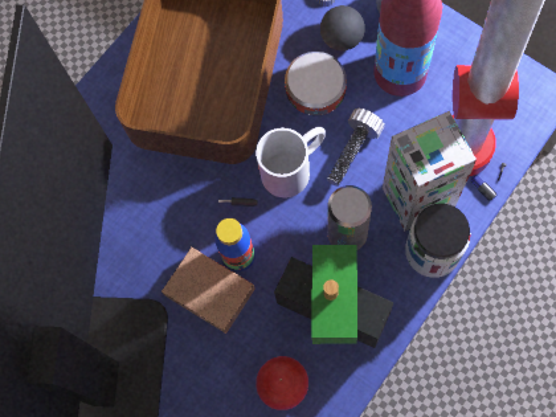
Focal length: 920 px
Give me the depth of the jar at (437, 240).
1. 49.2 centimeters
2. 74.1 centimeters
3. 111.5 centimeters
3
Range to the bottle at (408, 27)?
1. 308.6 centimeters
2. 184.3 centimeters
3. 110.1 centimeters
4. 65.8 centimeters
3
distance from camera to the point at (326, 238)?
1. 123.4 centimeters
2. 58.8 centimeters
1
At what distance from the camera does the mug at (286, 158) appear?
1. 229.0 centimeters
2. 126.5 centimeters
3. 750.6 centimeters
4. 414.6 centimeters
2
Find the depth of the point at (25, 123).
1. 88.1 centimeters
2. 51.5 centimeters
1
From this vantage point, how far off is the point at (172, 298)?
1. 78.9 centimeters
2. 119.4 centimeters
3. 180.6 centimeters
2
What depth does the camera see the point at (223, 278) at?
1. 119.7 centimeters
2. 199.3 centimeters
3. 552.7 centimeters
4. 331.9 centimeters
1
